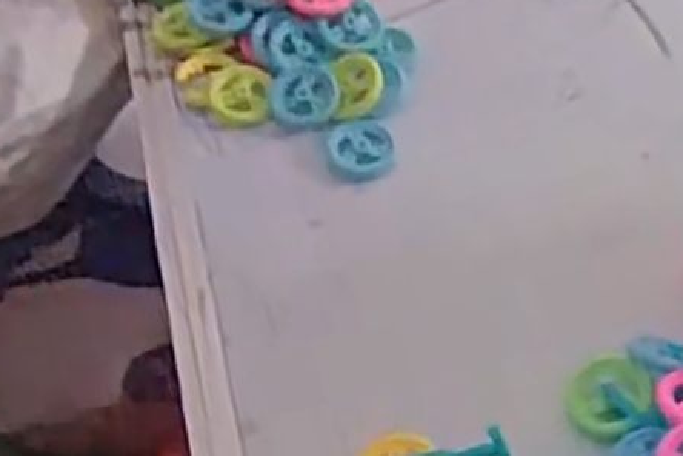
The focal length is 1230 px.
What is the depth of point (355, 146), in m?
0.50
